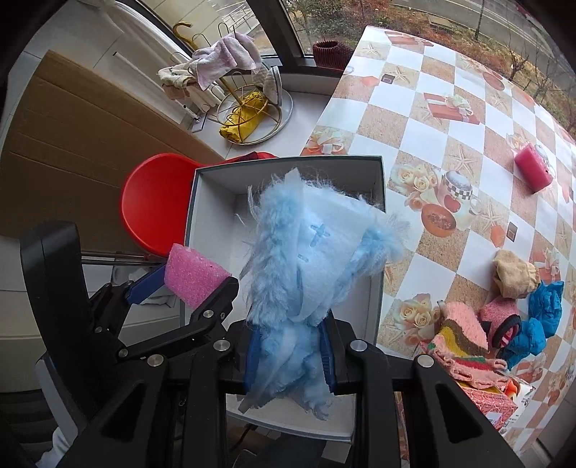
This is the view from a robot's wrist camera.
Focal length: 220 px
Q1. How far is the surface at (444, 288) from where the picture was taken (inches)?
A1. 9.1

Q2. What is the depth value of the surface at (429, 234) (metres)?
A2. 0.243

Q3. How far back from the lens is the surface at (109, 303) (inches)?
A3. 5.2

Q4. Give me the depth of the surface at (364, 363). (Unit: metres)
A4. 0.065

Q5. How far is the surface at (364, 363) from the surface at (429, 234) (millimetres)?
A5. 240

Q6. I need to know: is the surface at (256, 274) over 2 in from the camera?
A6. Yes.

